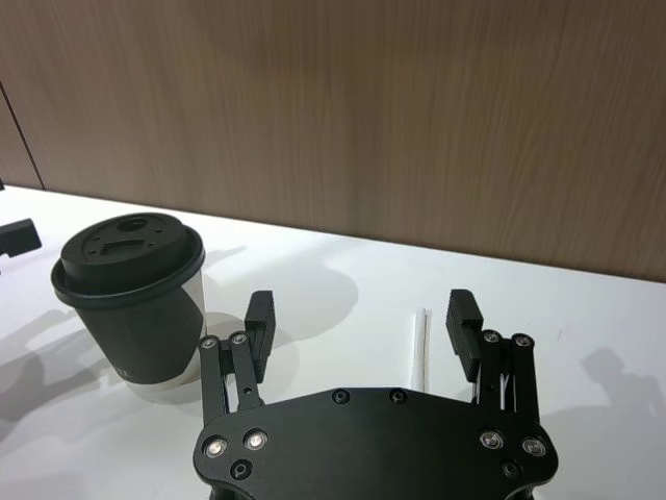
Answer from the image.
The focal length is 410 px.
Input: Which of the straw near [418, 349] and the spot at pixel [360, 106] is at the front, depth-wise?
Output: the straw near [418, 349]
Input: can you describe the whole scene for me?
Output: a black two-fingered gripper reaches in from the bottom over a white tabletop, with a thin white stick-like item lying near its right finger. a dark takeaway cup with a black lid stands on the left, and part of another black object pokes in at the left edge. behind the table is a brown wood-grain panel, and soft shadows fall across the white surface.
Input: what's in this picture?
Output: a black robot gripper is over a white surface with a dark-lidded paper cup and a thin white stick-like item on it.
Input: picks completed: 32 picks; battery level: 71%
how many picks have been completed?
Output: 32 picks
